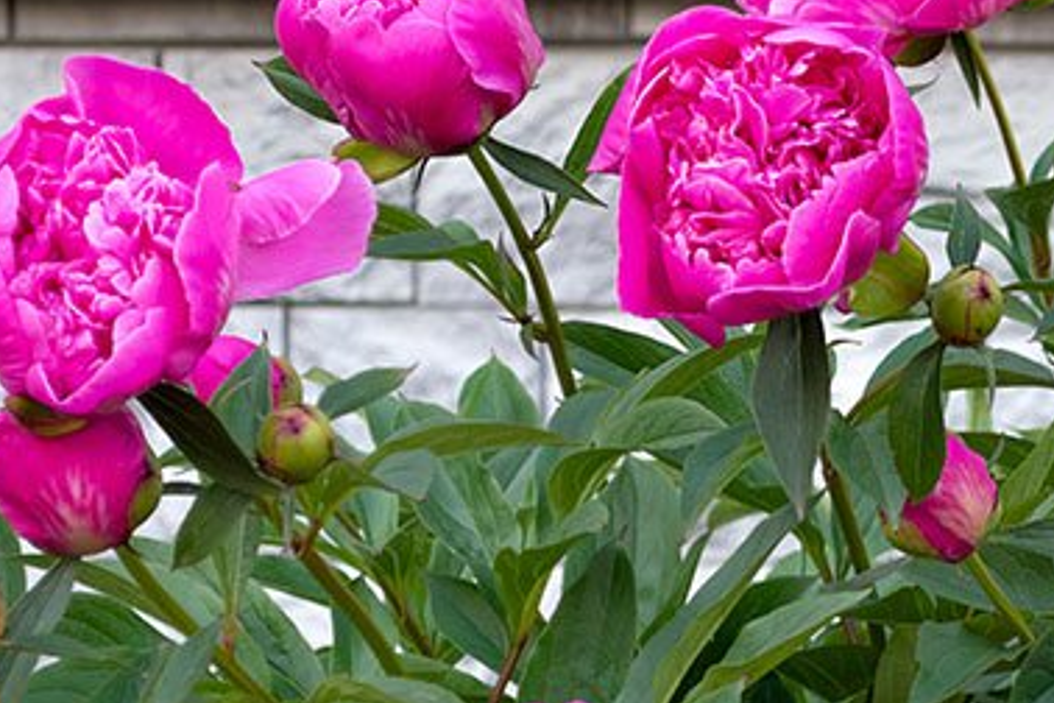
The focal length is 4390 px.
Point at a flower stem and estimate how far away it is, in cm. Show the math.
Pixel: (531, 263)
Opposite edges: (480, 140), (573, 394)
Size in the image = sqrt((573 - 480)**2 + (394 - 140)**2) = 270 px
Actual size ~ 8.6 cm
Distance = focal length * actual size / size in the image = 4390 * 8.6 / 270 = 139.8 cm
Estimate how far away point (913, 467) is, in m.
1.314
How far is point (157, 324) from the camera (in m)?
1.185
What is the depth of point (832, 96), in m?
1.225
